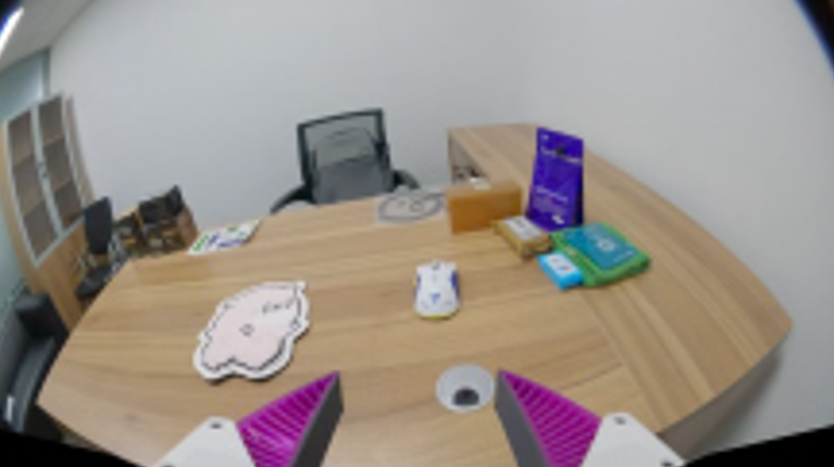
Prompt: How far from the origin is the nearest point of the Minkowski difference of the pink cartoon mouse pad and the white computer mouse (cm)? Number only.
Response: 16.2

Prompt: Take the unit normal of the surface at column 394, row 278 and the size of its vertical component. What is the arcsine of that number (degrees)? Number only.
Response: 90

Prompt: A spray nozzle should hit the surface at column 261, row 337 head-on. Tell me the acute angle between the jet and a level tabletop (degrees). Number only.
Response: 81

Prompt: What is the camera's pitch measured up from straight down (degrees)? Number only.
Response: 62

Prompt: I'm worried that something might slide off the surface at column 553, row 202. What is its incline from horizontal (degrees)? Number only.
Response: 79

